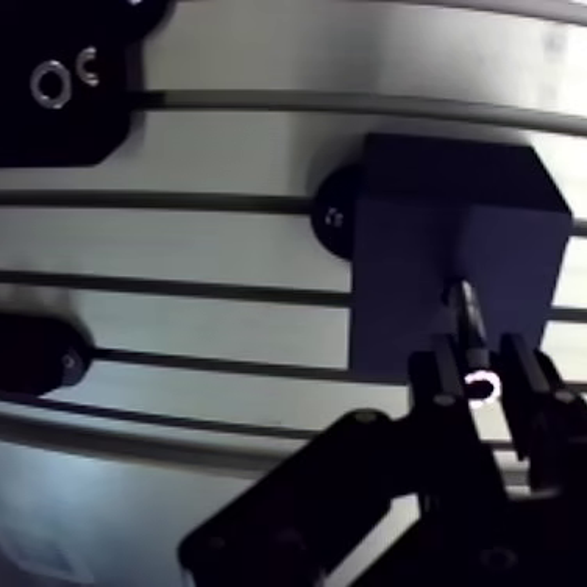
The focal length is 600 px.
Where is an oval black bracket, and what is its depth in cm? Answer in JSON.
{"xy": [24, 352], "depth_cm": 30.9}
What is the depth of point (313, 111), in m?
0.250
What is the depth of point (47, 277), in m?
0.307
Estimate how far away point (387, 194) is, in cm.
19.8
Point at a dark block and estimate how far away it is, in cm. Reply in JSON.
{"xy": [464, 214], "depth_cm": 19.7}
